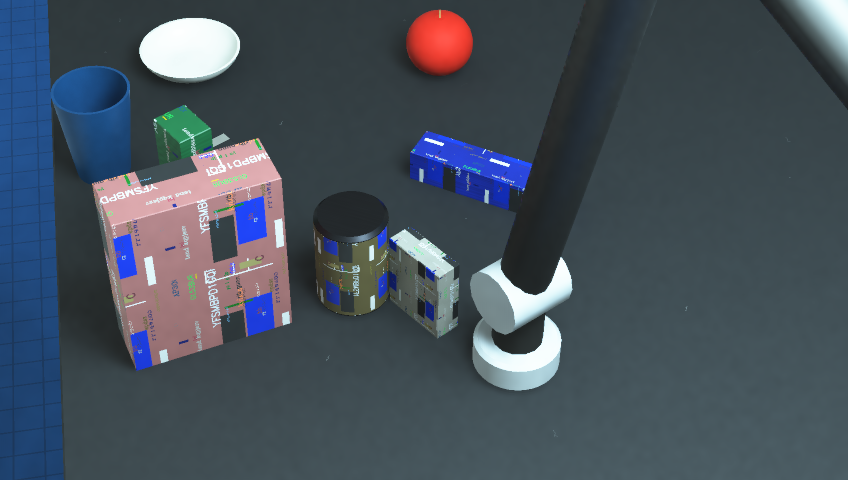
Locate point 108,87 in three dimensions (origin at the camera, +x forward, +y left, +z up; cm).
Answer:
(170.3, 34.3, 16.6)

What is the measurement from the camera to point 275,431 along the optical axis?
1471 millimetres

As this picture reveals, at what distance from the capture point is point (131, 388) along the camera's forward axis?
1508 mm

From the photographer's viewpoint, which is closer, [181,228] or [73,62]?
[181,228]

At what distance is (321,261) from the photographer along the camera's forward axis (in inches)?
60.63

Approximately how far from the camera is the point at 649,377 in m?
1.523

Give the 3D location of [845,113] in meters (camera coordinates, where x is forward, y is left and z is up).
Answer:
(1.819, -0.489, 0.147)

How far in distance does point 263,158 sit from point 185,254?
114 millimetres

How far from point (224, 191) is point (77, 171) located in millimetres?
360

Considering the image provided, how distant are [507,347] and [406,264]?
13.1cm

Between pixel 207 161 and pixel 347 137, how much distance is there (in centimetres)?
35.0

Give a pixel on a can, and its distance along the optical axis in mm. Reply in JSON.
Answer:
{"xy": [352, 253], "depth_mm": 1513}

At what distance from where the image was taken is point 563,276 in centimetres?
145.2

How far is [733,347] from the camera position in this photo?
1.552m

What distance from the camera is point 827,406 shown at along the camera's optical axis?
4.916 feet

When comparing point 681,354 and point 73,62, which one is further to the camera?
point 73,62

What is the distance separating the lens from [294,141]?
1775 mm

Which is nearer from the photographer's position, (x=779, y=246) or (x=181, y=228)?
(x=181, y=228)
